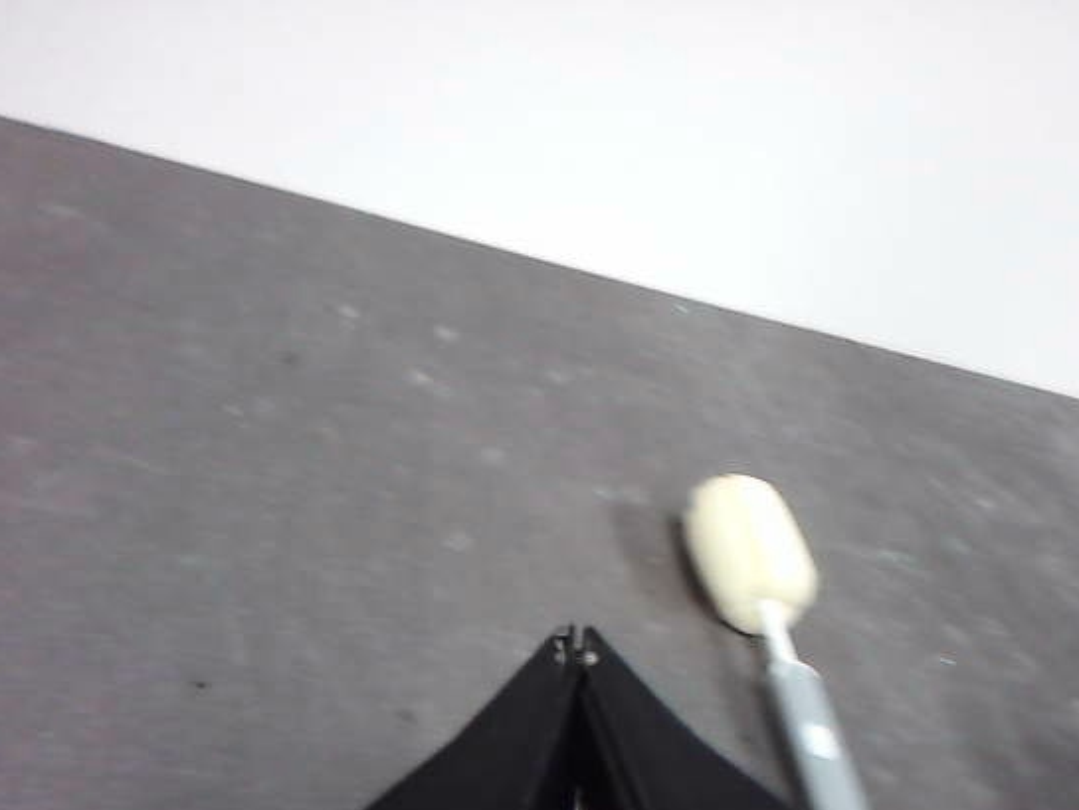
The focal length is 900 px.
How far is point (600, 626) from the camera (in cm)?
39.3
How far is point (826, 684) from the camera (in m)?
0.415
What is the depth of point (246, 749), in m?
0.288
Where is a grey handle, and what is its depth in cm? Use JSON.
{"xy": [840, 803], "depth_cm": 33.9}
